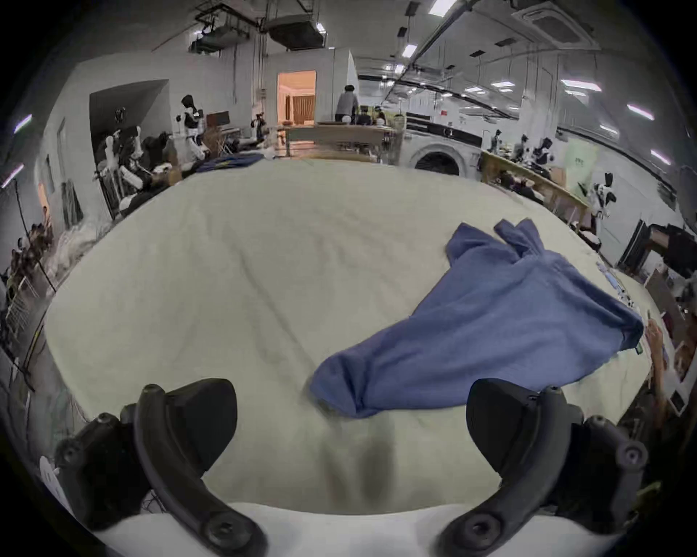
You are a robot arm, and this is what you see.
How much distance separates the camera from the spot at [419, 118]?
Around 1.038 metres.

Along the viewing direction, how far away is the spot at [339, 397]?
Around 0.141 metres.

What distance is there between the spot at [411, 406] and the spot at [211, 119]?
Around 5.695 metres.

Guess how far the spot at [308, 182] is from the lens.
Around 0.553 metres.

Guess how far the spot at [488, 210] is from the lens.
Around 0.540 metres.

From where the camera is, is the spot at [411, 406] the more distant one compared to the spot at [211, 119]?
No.

